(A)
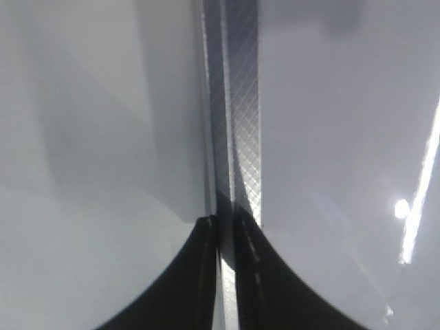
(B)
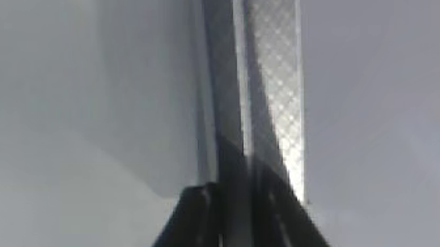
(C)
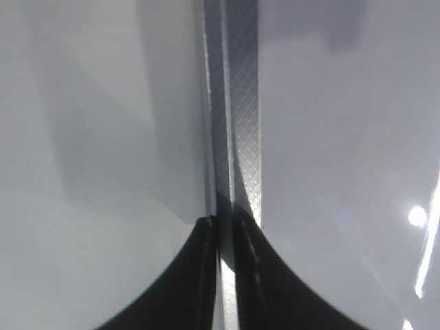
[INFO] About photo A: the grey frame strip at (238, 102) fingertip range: 0.05 meters
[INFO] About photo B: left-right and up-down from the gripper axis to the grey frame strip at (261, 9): Right: 0.00 meters and up: 0.04 meters
